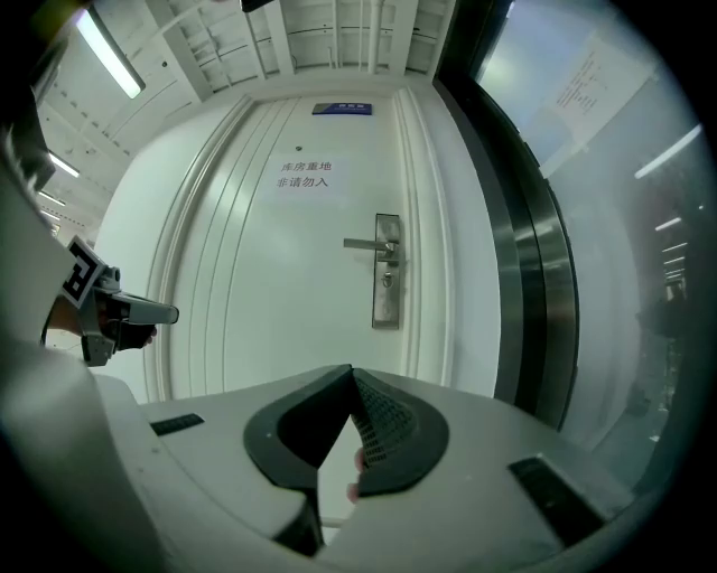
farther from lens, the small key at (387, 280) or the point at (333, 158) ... The point at (333, 158).
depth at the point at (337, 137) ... 23 inches.
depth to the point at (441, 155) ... 21 inches.
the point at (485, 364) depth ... 16 inches.
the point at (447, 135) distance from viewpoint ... 23 inches.
